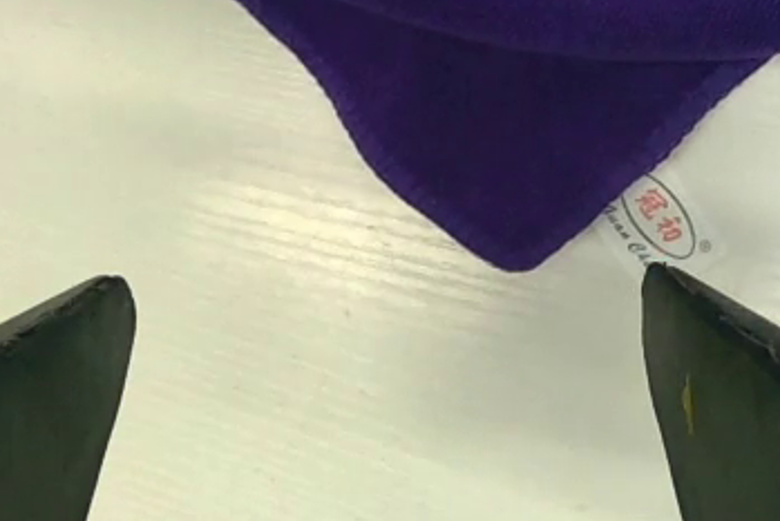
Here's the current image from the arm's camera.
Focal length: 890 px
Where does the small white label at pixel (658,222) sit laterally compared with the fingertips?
6.3 centimetres to the right
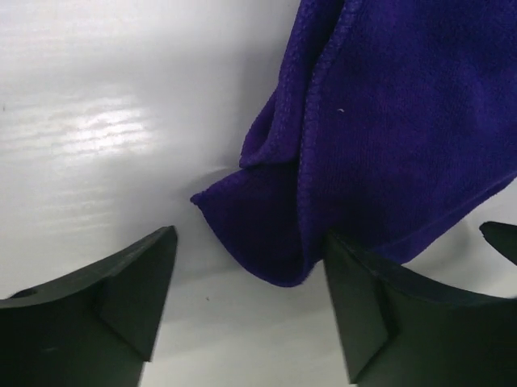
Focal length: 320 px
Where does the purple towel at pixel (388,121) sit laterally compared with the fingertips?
6.3 centimetres to the right
